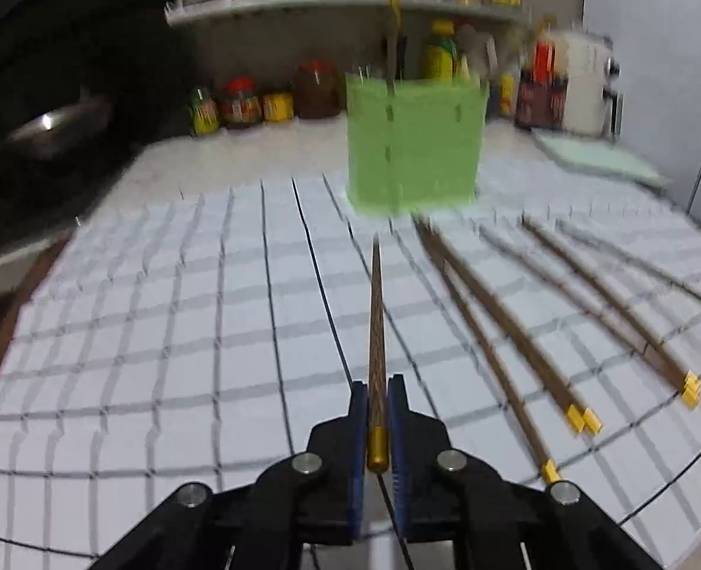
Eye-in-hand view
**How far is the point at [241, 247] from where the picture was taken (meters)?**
0.321 m

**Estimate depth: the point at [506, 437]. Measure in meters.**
0.169 m

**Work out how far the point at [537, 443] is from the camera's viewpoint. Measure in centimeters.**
16.2 cm

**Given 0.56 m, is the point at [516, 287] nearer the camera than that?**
Yes

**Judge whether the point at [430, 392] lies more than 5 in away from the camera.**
Yes

